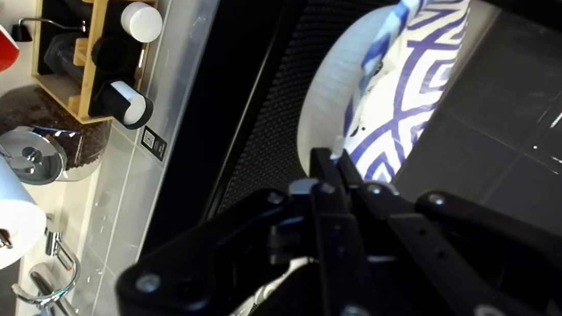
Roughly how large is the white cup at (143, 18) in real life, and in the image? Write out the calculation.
Physical size ≈ 6.2 cm
Edges: (132, 36), (151, 7)
Apparent size = √((151 − 132)² + (36 − 7)²) = 35 px
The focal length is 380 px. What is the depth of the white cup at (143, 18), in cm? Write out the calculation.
Depth = focal length × physical size ÷ apparent size = 380 × 6.2 ÷ 35 = 67.3 cm
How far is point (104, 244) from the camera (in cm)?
100.9
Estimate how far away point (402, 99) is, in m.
0.247
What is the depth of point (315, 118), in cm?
17.4
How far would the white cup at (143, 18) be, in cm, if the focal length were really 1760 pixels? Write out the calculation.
Depth = focal length × physical size ÷ apparent size = 1760 × 6.2 ÷ 35 = 311.8 cm
